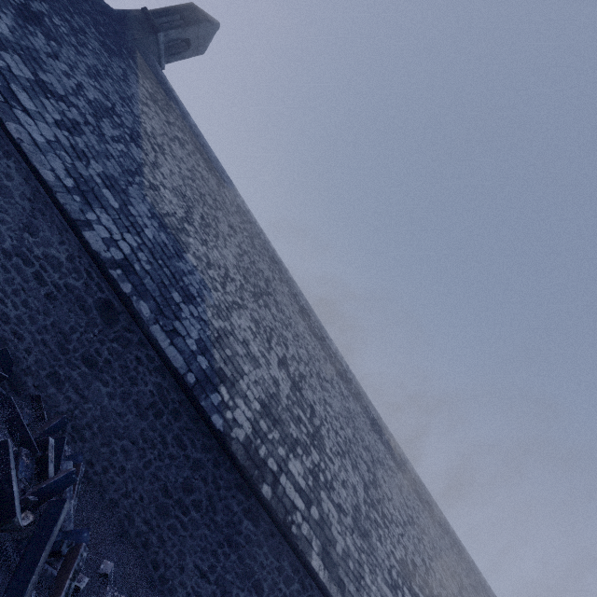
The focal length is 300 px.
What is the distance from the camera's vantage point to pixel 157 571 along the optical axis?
6137mm

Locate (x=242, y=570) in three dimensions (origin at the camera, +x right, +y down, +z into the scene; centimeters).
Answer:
(-126, 607, 666)

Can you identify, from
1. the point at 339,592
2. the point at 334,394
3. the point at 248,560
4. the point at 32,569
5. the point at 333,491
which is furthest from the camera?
the point at 334,394

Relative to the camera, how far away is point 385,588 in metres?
8.91

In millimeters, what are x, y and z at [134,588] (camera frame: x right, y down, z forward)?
(-2950, 5219, 5379)

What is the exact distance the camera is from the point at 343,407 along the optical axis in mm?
13023

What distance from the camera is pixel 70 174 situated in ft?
22.5

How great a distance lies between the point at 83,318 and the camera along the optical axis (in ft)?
20.7

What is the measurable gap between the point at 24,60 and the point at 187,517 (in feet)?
38.0

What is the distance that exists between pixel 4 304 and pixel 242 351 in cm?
530

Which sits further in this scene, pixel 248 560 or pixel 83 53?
pixel 83 53

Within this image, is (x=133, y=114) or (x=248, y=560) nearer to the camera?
(x=248, y=560)

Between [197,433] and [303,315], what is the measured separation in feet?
27.2

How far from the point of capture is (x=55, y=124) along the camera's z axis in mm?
7227

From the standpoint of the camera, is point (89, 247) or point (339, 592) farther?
point (339, 592)

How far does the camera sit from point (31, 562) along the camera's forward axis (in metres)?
3.67

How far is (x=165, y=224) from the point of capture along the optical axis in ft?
28.8

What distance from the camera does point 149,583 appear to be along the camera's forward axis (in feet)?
19.9

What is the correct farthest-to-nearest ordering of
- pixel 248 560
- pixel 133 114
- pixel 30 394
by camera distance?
1. pixel 133 114
2. pixel 248 560
3. pixel 30 394

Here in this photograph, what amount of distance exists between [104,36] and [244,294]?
36.6 feet

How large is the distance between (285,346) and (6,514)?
8187 millimetres

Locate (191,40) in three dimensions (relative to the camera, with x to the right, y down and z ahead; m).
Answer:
(-5.30, -12.81, 14.82)

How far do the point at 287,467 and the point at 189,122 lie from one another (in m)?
14.9
